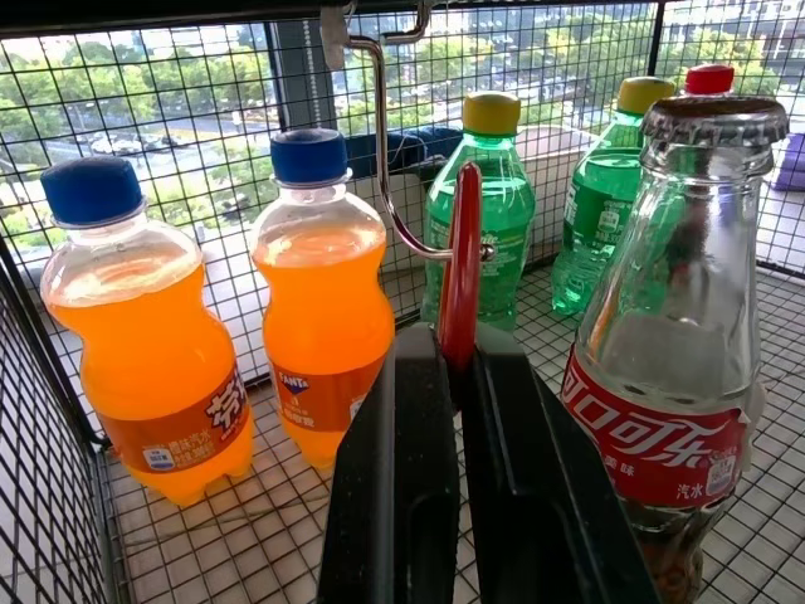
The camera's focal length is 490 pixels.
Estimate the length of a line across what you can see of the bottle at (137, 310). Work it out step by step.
Real size ≈ 14.7 cm
Edges: (71, 162), (213, 480)
Size in pixels = √((213 - 71)² + (480 - 162)²) = 348 px
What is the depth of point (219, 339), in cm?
21.2
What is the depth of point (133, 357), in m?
0.189
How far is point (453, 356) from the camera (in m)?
0.080
